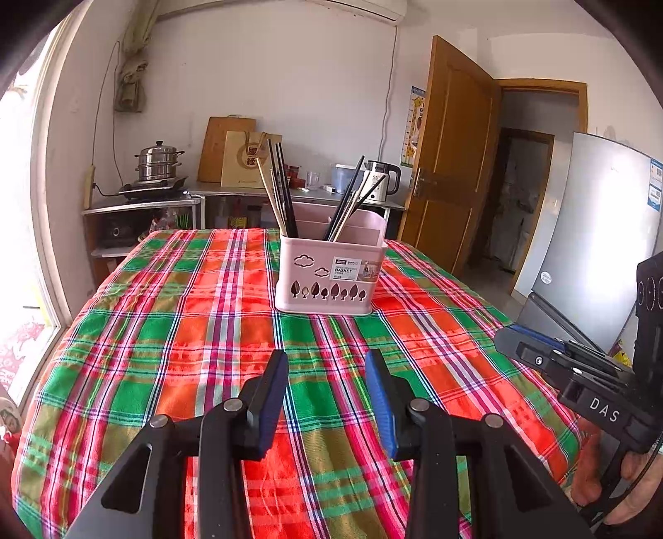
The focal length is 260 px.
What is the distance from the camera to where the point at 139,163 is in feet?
3.167

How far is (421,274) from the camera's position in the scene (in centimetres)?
56.3

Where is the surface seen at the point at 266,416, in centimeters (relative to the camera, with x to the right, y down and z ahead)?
(-2.1, 4.2, 7.6)

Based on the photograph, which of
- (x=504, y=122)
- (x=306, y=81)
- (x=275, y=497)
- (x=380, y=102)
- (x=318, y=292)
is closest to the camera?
(x=275, y=497)

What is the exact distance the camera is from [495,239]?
3084 mm

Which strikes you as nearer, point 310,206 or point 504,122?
point 310,206

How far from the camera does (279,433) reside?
196mm

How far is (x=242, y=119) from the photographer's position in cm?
125.2

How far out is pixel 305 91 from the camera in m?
1.283

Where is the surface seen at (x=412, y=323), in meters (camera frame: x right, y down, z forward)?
(0.130, 0.051, 0.375)

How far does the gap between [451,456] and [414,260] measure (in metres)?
0.633

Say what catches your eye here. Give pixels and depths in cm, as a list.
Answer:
- plaid tablecloth (166, 332): 26.9 cm

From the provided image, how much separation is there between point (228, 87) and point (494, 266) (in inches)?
151.77

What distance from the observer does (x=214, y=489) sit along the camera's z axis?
4.3 cm

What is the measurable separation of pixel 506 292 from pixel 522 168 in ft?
5.954

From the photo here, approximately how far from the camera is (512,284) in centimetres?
246.0

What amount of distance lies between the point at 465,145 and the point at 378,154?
25.12 inches

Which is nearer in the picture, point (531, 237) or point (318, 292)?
point (318, 292)
